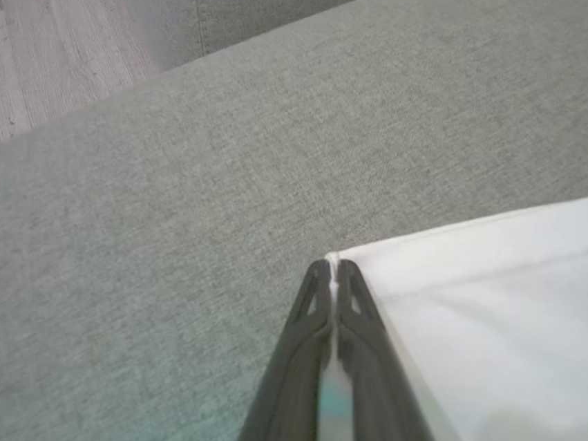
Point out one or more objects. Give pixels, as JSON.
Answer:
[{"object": "white sleeve", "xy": [567, 311]}]

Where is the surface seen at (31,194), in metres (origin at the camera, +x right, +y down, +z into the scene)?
(-0.102, -0.010, 0.141)

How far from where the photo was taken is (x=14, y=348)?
0.371 ft

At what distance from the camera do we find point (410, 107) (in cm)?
13.3

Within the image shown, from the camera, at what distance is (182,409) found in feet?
0.319

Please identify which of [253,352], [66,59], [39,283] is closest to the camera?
[253,352]

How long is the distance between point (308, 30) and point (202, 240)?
112 millimetres

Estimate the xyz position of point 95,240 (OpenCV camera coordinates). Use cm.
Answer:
(-7.0, 0.7, 12.6)

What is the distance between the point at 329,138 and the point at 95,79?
2.221 feet

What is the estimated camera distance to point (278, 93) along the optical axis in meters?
0.147

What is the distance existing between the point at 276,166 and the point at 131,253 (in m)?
0.059

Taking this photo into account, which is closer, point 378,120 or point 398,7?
point 378,120

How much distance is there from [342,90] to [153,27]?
9.72 inches

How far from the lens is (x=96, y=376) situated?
0.344 feet

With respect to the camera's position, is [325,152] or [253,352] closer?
[253,352]

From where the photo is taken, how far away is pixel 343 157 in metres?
0.127

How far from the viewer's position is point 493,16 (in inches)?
6.02

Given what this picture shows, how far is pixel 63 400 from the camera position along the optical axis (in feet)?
0.339
